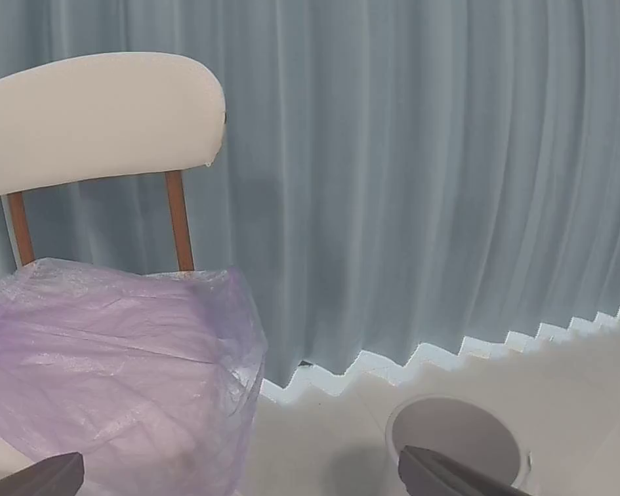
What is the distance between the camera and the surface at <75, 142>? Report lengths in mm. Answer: 422 millimeters
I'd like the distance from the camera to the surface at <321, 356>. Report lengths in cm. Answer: 94.5 centimeters
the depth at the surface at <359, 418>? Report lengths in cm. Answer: 81.3 centimeters
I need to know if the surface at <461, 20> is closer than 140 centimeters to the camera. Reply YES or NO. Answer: YES
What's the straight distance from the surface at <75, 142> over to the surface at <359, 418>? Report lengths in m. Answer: 0.857 meters
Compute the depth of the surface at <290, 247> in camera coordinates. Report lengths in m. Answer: 0.751 meters
